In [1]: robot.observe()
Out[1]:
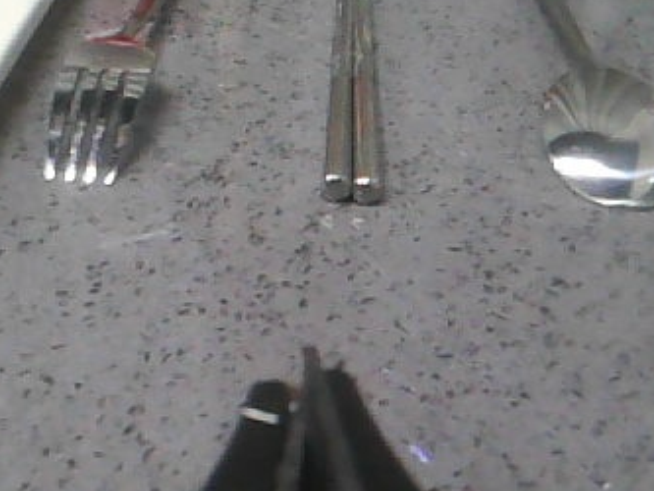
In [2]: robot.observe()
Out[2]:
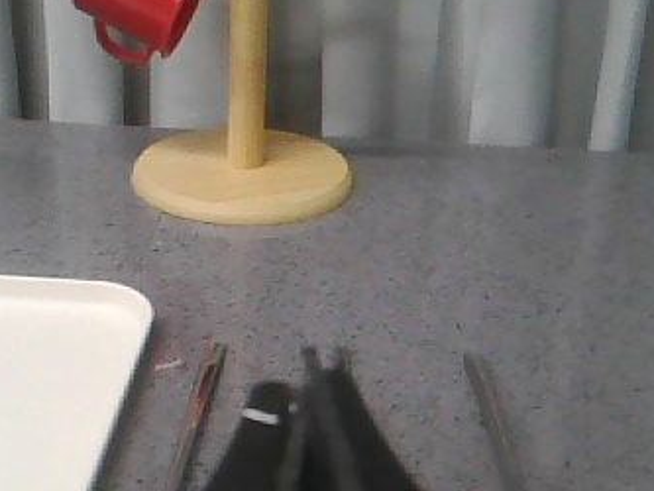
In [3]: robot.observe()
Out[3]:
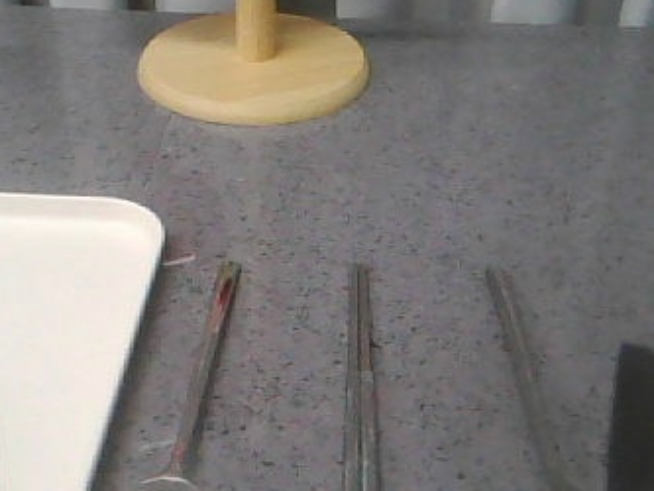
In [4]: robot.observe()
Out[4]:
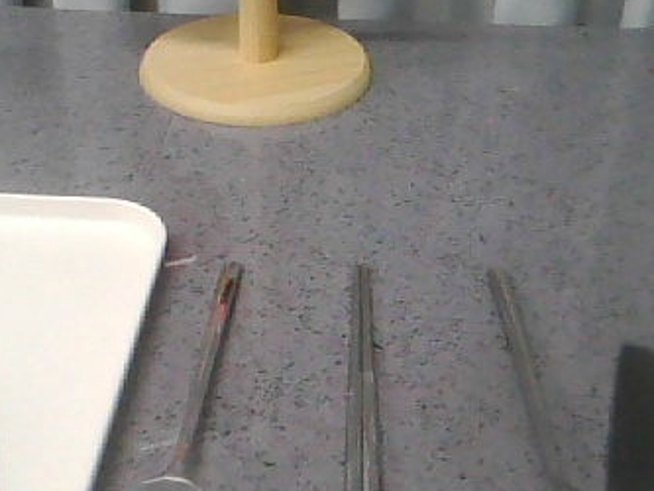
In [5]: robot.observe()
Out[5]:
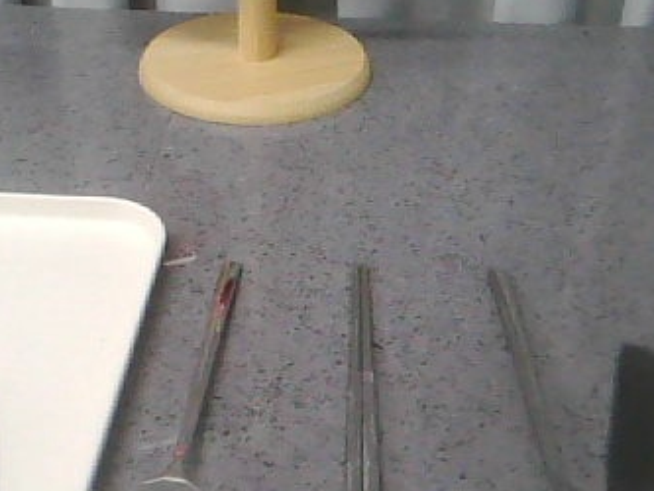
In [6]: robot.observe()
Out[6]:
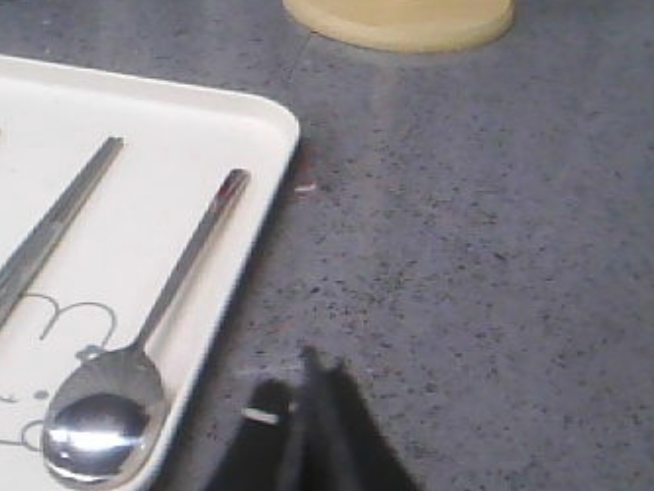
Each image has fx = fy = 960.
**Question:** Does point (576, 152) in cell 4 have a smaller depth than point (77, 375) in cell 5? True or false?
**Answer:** false

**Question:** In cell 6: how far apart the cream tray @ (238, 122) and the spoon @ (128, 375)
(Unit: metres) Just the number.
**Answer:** 0.193

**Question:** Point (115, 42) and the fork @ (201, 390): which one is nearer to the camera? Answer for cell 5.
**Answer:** fork @ (201, 390)

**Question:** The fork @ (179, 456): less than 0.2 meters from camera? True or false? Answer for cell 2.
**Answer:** false

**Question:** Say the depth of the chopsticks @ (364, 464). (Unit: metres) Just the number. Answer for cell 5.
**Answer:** 0.358

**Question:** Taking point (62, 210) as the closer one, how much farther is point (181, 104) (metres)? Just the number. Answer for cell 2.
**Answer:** 0.158

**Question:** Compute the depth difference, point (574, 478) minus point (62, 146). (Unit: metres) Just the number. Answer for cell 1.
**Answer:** -0.066

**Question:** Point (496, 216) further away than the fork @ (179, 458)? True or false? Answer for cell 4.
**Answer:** true

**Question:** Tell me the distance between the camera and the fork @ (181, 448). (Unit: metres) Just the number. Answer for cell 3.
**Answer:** 0.362

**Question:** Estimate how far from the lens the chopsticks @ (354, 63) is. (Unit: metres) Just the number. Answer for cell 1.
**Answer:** 0.285

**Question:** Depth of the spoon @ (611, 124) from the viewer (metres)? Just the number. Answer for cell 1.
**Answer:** 0.269

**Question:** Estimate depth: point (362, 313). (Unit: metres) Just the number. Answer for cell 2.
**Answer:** 0.506

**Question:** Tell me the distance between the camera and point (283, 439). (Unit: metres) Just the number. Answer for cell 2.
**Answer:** 0.098

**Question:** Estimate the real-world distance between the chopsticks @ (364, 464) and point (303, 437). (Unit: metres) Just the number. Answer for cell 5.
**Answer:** 0.027

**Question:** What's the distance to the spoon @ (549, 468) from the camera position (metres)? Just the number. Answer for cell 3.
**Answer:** 0.358

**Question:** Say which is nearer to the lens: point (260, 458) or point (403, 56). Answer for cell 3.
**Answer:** point (260, 458)

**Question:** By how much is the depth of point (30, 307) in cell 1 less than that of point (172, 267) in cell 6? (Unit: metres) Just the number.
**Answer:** 0.188

